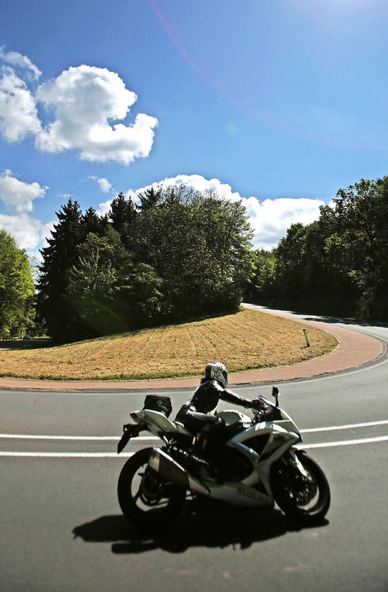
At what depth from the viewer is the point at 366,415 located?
6.91 meters

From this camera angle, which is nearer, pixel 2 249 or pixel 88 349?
pixel 88 349

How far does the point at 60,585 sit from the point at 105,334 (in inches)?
1199

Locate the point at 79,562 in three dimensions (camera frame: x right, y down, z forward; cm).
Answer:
(-93, 216, 287)

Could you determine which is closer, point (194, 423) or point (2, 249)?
point (194, 423)

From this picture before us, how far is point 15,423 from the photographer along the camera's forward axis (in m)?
6.98

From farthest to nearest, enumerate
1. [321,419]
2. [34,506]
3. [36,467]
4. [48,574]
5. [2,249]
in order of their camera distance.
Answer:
1. [2,249]
2. [321,419]
3. [36,467]
4. [34,506]
5. [48,574]

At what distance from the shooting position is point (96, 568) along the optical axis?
282cm

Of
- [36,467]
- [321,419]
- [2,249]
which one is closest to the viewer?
[36,467]

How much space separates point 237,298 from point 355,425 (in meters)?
31.0

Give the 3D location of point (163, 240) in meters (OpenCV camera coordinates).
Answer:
(-3.24, -5.83, 37.53)

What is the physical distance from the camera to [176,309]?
32.3m

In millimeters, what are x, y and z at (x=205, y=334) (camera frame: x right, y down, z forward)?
(745, 2538, 23594)

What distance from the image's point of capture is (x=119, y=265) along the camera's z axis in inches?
1502

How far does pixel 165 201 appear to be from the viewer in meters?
43.6

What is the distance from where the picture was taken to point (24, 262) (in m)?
47.1

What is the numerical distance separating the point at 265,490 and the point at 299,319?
31.3 m

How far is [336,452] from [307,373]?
7.34m

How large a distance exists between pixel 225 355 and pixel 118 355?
5.44m

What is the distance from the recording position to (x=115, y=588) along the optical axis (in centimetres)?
261

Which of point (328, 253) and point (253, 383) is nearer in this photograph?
point (253, 383)

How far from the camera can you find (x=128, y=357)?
1698cm

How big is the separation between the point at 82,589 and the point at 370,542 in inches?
93.5
